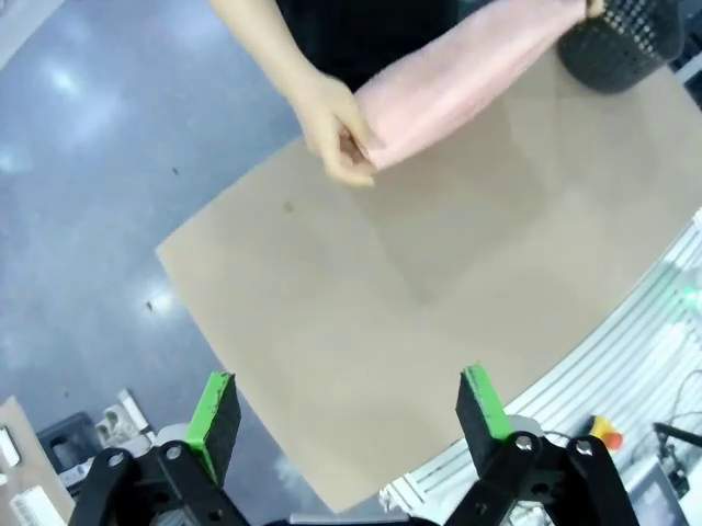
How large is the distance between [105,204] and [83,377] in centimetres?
86.9

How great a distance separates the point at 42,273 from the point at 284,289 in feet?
6.048

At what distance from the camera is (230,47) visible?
5.600ft

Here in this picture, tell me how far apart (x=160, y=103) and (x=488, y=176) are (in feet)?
5.633

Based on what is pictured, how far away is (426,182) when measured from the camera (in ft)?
2.209

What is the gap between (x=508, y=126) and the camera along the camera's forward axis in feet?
2.202

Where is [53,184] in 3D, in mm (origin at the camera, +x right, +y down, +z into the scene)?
(-1639, -469, 1730)

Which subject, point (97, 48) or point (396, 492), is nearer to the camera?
point (396, 492)

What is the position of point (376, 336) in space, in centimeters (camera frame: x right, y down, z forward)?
(4.4, 11.2, 65.5)

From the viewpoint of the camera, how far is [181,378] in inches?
62.36

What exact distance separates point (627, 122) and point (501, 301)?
49.0 cm

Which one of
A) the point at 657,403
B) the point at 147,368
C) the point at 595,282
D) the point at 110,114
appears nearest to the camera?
the point at 595,282

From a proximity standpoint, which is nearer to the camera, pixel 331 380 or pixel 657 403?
pixel 331 380

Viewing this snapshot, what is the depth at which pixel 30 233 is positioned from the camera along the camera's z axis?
1.717 metres

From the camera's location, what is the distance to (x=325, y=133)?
0.428 metres

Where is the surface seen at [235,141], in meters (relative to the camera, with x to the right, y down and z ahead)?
(-0.508, -0.565, 1.650)

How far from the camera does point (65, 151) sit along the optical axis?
5.721 ft

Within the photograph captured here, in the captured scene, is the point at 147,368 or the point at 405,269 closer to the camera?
the point at 405,269

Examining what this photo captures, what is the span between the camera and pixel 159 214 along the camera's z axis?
1652 mm

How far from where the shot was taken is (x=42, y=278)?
1683 millimetres

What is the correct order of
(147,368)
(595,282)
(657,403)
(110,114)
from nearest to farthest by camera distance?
(595,282) → (657,403) → (147,368) → (110,114)

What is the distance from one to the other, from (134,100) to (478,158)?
6.068ft

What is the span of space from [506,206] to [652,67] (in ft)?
1.311
